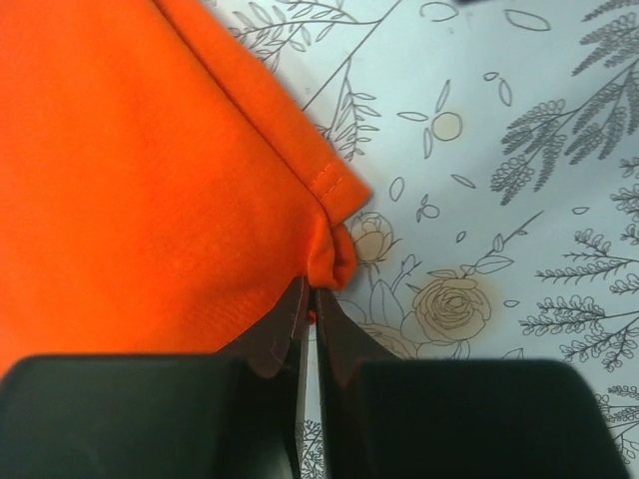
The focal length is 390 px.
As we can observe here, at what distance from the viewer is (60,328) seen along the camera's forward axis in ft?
0.59

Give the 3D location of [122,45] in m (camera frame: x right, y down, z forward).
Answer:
(-0.066, -0.069, 0.135)

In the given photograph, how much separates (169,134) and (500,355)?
0.14 meters

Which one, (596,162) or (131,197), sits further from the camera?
(131,197)

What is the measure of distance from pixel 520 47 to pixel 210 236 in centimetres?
11.7

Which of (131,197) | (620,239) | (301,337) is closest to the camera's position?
(301,337)

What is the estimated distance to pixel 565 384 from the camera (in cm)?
3.2

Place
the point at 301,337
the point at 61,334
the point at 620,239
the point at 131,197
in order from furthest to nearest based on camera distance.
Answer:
the point at 61,334, the point at 131,197, the point at 620,239, the point at 301,337

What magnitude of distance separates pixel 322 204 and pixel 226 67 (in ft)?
0.19

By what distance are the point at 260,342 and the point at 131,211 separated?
3.73 inches

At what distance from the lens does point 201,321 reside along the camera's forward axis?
6.18 inches

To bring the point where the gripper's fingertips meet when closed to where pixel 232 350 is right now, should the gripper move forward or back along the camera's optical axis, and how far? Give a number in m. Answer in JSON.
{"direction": "back", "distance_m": 0.068}

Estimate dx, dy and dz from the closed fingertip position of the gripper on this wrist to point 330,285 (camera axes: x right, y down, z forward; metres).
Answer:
(0.008, -0.002, -0.007)

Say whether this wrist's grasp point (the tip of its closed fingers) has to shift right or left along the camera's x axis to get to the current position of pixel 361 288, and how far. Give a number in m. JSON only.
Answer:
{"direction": "right", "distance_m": 0.021}

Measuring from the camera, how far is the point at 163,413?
3.0 centimetres

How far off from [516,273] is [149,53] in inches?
5.80

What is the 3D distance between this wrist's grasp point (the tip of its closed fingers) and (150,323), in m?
0.07

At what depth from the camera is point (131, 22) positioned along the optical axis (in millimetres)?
133

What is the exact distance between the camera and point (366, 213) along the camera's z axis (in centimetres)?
14.1

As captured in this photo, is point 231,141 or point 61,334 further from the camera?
point 61,334

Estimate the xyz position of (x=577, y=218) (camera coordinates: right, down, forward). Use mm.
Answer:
(83, -8, 122)

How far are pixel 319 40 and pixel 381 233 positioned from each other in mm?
69

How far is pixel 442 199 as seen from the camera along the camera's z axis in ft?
0.43

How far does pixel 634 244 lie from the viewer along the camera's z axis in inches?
4.69

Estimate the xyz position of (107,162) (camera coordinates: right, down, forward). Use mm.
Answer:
(-79, -31, 150)

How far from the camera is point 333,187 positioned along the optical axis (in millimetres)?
137

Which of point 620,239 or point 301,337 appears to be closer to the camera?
point 301,337
